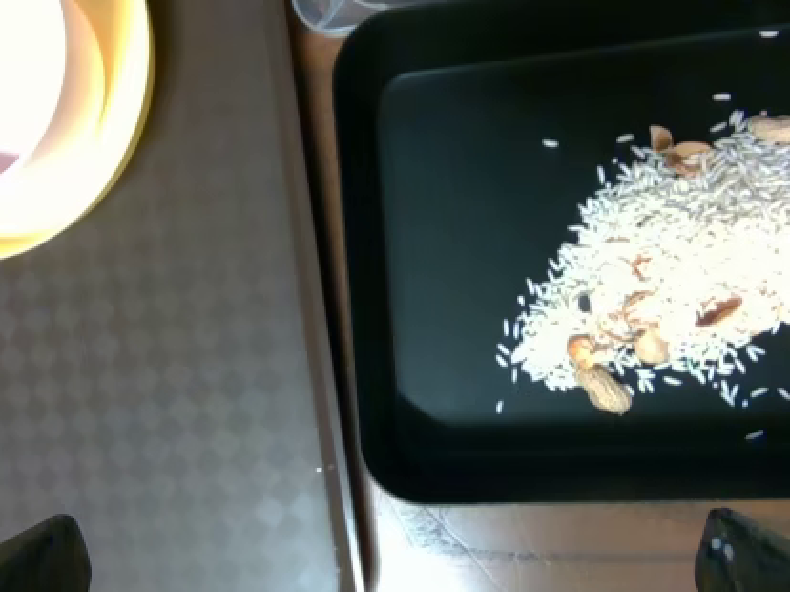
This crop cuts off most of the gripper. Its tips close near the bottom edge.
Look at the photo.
**image from the wrist: is it up or down to get on the black tray near (x=472, y=79)**
up

**How far sideways must you move the gripper to be aligned with the black tray near (x=472, y=79)? Report lengths in m.**
right 0.038

